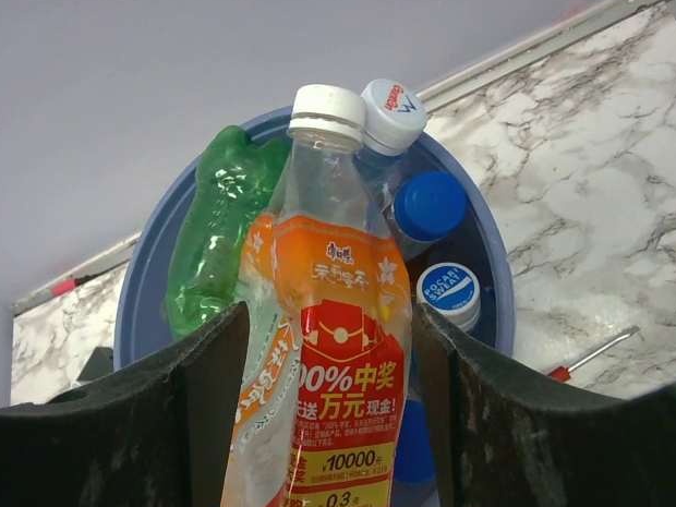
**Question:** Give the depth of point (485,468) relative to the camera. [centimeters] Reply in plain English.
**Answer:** Seen from the camera, point (485,468) lies at a depth of 7.1 centimeters.

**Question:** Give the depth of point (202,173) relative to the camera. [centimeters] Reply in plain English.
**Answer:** Seen from the camera, point (202,173) lies at a depth of 24.3 centimeters.

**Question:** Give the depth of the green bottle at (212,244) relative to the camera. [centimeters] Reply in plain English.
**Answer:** Seen from the camera, the green bottle at (212,244) lies at a depth of 23.0 centimeters.

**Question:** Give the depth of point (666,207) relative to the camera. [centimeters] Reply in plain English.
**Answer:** Seen from the camera, point (666,207) lies at a depth of 39.2 centimeters.

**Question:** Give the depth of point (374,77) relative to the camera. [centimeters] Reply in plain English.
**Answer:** Seen from the camera, point (374,77) lies at a depth of 51.1 centimeters.

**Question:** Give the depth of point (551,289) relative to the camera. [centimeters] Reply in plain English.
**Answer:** Seen from the camera, point (551,289) lies at a depth of 42.0 centimeters.

